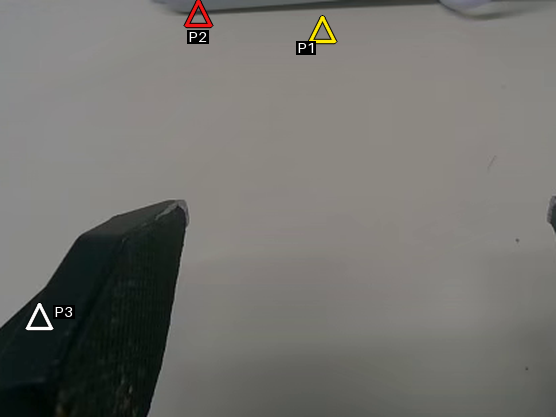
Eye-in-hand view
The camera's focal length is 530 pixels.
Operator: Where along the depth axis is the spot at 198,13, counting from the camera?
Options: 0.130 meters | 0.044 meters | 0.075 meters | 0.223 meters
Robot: 0.223 meters
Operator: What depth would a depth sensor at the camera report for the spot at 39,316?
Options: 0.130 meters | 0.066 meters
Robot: 0.066 meters
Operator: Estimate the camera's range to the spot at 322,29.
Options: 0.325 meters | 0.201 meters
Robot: 0.201 meters
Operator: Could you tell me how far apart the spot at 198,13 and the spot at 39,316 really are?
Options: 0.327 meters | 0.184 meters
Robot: 0.184 meters
